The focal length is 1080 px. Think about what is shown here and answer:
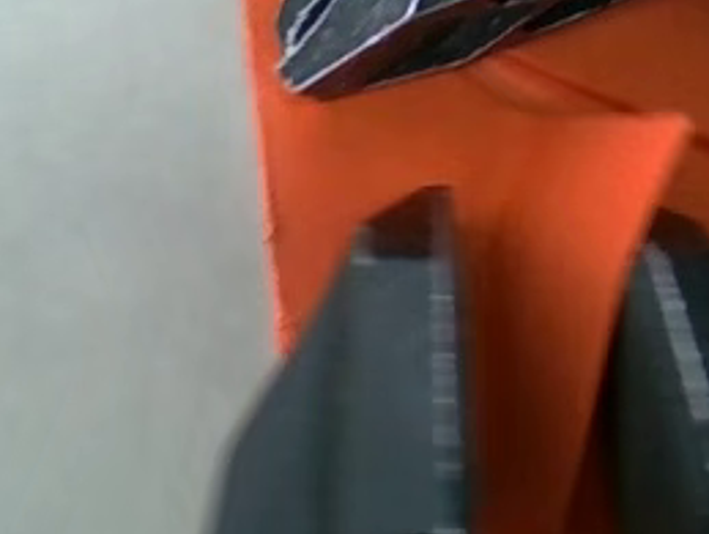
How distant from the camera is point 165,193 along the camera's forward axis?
4.33 inches

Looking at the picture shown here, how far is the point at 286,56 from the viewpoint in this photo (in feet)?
0.34

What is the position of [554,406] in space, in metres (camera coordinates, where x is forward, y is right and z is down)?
(0.082, 0.015, 0.010)

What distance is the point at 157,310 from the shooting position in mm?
105

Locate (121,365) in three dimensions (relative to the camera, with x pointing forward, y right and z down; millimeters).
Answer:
(103, -21, 9)

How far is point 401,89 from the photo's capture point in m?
0.11

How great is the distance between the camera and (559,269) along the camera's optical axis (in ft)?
0.29

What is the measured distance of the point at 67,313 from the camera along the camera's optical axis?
0.10 meters

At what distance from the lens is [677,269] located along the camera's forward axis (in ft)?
0.25

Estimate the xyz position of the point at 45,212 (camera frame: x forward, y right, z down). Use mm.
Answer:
(110, -31, -6)

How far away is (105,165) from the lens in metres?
0.11

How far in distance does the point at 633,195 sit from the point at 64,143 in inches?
2.30

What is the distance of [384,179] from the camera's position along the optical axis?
0.353 feet

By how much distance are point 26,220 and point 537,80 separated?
0.179 feet
